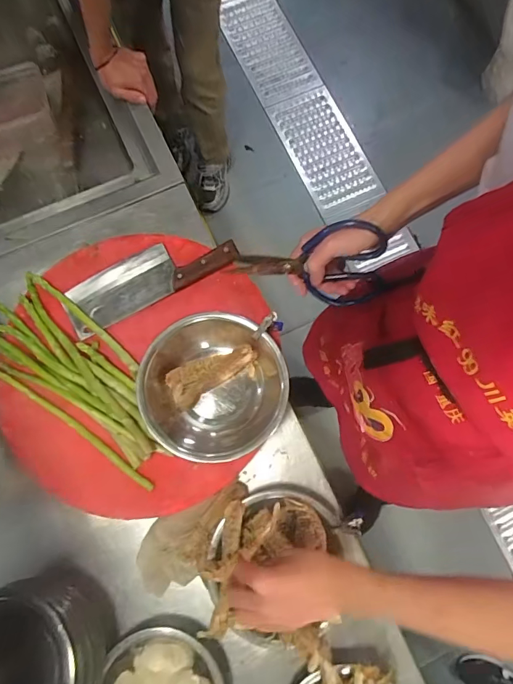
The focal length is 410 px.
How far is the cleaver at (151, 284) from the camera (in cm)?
67.0
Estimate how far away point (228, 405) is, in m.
0.579
